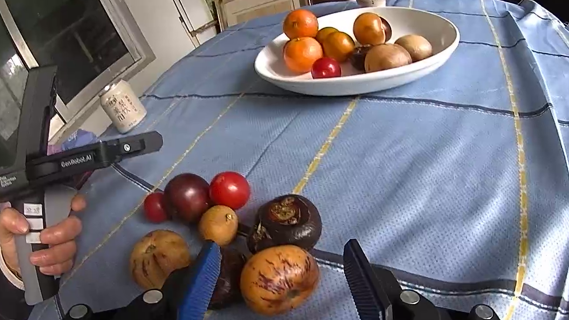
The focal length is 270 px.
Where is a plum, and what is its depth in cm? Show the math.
Location: (186, 197)
Edge pixels: (184, 173), (190, 223)
Size in the image = √((190 − 184)² + (223 − 173)²) = 50 px
Real size ≈ 3.8 cm
Depth = focal length × real size ÷ size in the image = 270 × 3.8 ÷ 50 = 20.5 cm
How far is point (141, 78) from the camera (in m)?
1.28
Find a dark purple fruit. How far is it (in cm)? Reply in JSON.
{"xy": [286, 221], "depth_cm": 15.3}
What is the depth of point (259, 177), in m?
0.22
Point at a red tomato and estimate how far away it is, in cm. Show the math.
Location: (230, 189)
Edge pixels: (209, 184), (250, 194)
Size in the image = √((250 − 209)² + (194 − 184)²) = 42 px
Real size ≈ 3.0 cm
Depth = focal length × real size ÷ size in the image = 270 × 3.0 ÷ 42 = 19.3 cm
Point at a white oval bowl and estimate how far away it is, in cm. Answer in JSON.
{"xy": [367, 82], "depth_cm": 20.7}
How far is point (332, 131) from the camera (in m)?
0.23
